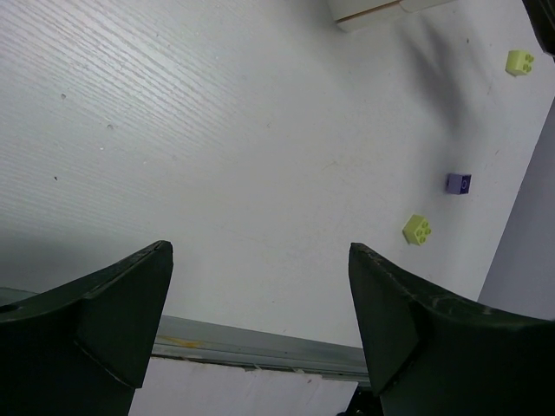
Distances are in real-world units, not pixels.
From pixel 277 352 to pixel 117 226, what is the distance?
0.244 metres

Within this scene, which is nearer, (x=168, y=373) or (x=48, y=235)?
(x=48, y=235)

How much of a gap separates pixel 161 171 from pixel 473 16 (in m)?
0.511

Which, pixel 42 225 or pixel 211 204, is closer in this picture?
pixel 42 225

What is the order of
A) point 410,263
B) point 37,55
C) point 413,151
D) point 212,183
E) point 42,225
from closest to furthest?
point 37,55 → point 42,225 → point 212,183 → point 413,151 → point 410,263

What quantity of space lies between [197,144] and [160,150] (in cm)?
3.2

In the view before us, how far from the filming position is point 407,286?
0.093m

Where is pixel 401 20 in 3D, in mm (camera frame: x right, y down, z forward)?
(158, -231, 407)

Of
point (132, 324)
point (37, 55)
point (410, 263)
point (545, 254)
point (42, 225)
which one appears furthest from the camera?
point (545, 254)

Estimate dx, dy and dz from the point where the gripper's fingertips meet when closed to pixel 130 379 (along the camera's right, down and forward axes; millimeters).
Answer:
(-39, 37, -42)

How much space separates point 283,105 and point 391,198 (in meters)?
0.221

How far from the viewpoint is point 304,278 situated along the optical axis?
401 mm

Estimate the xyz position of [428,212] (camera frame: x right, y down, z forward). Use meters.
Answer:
(0.248, 0.002, 0.532)

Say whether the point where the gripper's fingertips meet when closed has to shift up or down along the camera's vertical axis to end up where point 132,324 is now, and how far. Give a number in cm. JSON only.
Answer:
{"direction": "down", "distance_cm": 2.0}

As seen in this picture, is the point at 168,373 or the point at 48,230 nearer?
the point at 48,230

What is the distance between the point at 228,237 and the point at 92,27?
0.198m

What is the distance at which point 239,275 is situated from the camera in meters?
0.346

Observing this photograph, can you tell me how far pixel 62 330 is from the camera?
7.3 centimetres

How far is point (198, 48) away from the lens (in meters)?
0.276

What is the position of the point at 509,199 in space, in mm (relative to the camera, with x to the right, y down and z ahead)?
(503, -24, 710)

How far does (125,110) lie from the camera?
9.99 inches

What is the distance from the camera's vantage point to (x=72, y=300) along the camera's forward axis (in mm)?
82

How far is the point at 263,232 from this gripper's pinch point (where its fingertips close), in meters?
0.203

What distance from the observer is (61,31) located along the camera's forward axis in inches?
8.73

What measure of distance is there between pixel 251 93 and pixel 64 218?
0.186 meters

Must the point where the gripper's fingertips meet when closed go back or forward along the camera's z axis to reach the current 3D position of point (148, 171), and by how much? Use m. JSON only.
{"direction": "forward", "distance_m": 0.123}

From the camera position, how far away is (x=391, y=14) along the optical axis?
303mm
